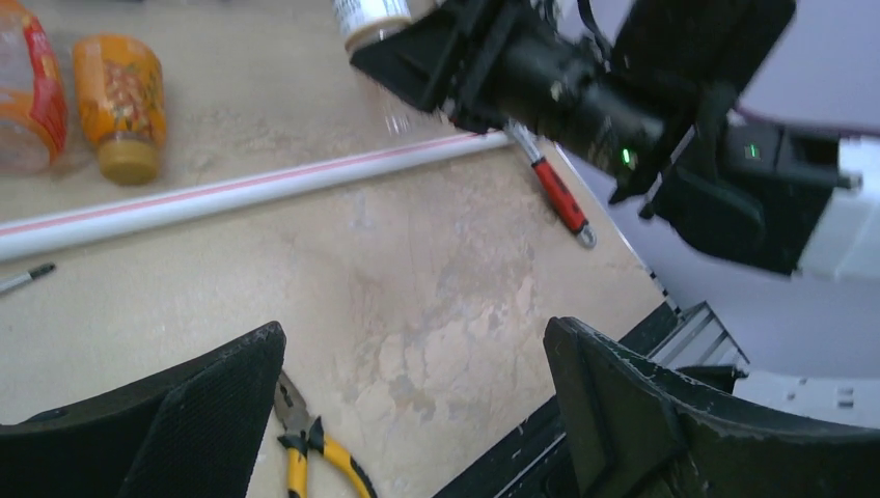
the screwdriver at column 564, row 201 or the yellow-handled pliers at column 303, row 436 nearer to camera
The yellow-handled pliers is in front.

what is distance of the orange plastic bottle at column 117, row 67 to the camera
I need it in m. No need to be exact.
0.35 metres, roughly.

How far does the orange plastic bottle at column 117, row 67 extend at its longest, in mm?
Around 122 millimetres long.

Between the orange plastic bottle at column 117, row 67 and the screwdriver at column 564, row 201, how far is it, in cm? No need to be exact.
Best guess: 48 centimetres.

